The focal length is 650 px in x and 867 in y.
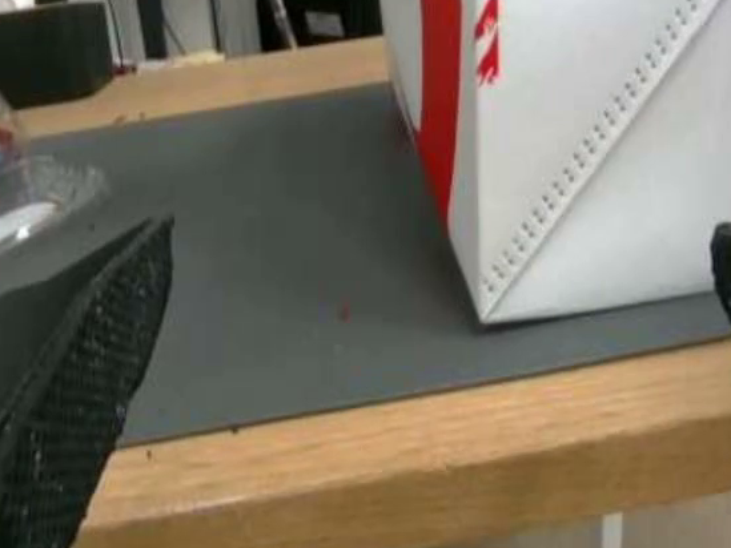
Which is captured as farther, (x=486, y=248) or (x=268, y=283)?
(x=268, y=283)

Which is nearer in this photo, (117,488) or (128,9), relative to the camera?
(117,488)

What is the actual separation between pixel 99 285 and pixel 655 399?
0.180 metres

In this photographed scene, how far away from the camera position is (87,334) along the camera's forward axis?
92 millimetres

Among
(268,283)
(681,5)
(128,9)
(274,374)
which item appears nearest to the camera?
(681,5)

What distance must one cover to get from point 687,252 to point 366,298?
133 millimetres

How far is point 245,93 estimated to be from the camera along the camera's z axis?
645 millimetres

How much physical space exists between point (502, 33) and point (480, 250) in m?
0.059

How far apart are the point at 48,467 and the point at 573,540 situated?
127.3cm

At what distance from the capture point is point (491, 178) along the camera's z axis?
0.220m

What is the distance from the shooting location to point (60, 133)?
0.599m

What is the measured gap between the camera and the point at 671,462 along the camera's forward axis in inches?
8.07

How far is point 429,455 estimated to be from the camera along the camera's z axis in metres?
0.210

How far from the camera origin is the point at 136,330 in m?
0.107

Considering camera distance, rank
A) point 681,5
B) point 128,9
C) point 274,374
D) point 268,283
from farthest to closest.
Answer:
point 128,9 > point 268,283 > point 274,374 > point 681,5

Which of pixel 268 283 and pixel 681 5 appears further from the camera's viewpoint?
pixel 268 283

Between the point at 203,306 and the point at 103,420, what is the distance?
0.701 ft

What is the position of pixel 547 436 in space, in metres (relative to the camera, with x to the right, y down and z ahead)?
(0.058, 0.039, 0.207)

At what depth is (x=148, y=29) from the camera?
1416 millimetres

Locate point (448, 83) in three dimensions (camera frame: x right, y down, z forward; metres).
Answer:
(0.032, -0.055, 0.243)

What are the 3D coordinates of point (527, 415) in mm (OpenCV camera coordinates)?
(54, 35, 216)

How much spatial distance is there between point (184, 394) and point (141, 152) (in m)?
0.309

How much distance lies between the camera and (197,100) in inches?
25.53
